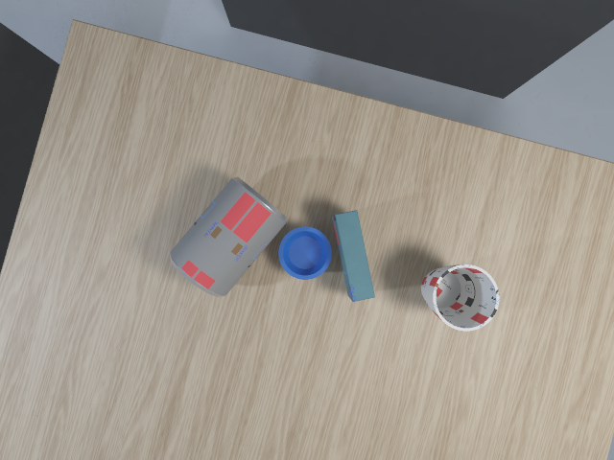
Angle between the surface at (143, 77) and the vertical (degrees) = 90
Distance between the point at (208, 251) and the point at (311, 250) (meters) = 0.122
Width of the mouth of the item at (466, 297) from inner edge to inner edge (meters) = 0.059
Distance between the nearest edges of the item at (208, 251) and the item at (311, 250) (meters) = 0.009
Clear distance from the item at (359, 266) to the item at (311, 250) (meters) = 0.009
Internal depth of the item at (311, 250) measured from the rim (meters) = 0.018
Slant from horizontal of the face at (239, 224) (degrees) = 8
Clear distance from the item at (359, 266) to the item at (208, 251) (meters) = 0.051
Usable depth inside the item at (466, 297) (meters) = 0.071
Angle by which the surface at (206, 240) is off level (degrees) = 16
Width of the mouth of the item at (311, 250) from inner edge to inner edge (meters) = 0.049
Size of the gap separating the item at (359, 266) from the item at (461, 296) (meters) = 0.053
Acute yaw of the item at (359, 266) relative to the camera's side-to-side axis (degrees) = 79
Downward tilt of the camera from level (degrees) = 89
